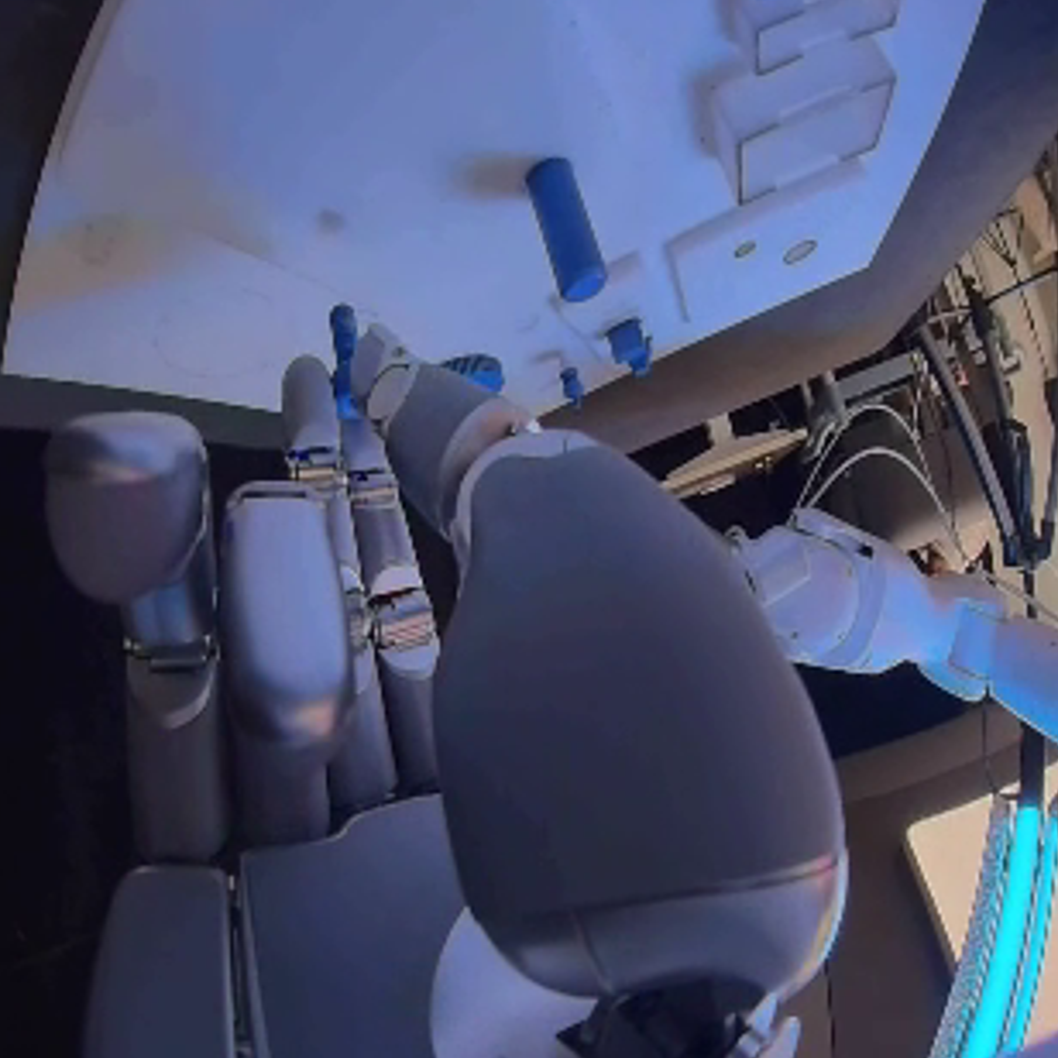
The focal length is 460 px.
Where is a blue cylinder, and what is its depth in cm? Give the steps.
Location: (571, 245)
Opposite edges: (544, 164), (589, 297)
Apparent size = sqrt((589 - 544)^2 + (297 - 164)^2) = 140 px
Physical size ≈ 4.1 cm
Distance = focal length * physical size / apparent size = 460 * 4.1 / 140 = 13.5 cm
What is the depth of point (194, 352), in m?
0.179
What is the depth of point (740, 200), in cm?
15.3
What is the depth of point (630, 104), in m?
0.128
